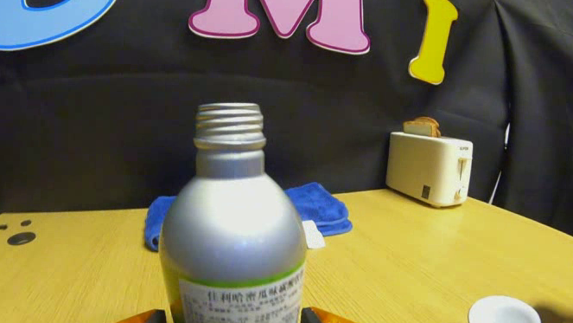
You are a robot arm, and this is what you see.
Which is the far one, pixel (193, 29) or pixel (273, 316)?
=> Pixel (193, 29) sits farther back.
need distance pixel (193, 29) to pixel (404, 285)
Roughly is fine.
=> Roughly 49 centimeters.
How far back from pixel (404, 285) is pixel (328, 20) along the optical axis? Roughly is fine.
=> Roughly 18 centimeters farther from the camera.
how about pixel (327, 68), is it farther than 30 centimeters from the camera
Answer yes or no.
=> Yes.
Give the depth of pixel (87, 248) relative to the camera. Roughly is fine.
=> Somewhere near 29 centimeters.
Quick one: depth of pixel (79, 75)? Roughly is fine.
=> 33 centimeters or so.
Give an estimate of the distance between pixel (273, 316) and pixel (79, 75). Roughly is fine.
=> 46 centimeters
